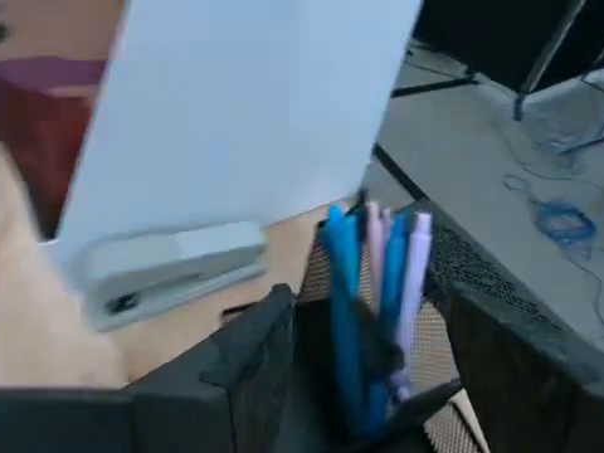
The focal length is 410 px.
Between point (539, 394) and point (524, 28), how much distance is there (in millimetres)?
2745

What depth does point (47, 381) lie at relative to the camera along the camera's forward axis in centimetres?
38.9

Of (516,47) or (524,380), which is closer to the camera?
(524,380)

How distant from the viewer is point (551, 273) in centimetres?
151.8

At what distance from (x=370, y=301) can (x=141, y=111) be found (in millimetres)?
156

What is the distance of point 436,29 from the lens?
2.584m

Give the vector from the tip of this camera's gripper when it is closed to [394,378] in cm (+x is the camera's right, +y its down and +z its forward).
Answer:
(2.9, 5.9, 9.9)

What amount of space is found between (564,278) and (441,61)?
1708 mm

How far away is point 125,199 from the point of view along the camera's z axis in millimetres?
248

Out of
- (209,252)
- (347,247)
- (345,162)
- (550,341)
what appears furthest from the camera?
(345,162)

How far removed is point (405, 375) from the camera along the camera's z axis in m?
0.211

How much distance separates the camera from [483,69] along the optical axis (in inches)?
98.26

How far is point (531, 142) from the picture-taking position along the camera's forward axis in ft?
6.923

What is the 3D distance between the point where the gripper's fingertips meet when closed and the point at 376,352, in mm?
114

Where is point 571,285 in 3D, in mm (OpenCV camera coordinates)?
(1047, 227, 1492)

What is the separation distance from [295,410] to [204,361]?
0.639ft

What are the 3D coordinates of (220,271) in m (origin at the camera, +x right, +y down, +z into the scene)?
(-0.058, 0.032, 0.300)

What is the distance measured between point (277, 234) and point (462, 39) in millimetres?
2670

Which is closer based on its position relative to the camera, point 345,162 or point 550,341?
point 550,341

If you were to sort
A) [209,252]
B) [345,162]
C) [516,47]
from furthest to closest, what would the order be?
[516,47]
[345,162]
[209,252]

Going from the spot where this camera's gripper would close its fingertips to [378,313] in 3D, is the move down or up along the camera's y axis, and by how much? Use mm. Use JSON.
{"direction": "down", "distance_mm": 28}

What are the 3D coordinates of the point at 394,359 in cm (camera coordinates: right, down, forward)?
(4.7, 6.8, 20.4)

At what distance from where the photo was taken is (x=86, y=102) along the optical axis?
0.206 metres

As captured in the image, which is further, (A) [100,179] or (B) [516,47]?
(B) [516,47]

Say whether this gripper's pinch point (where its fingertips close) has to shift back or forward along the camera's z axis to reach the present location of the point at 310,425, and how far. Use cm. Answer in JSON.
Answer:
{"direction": "forward", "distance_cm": 12.6}

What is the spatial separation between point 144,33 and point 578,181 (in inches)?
89.74

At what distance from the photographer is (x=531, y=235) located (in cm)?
164.1
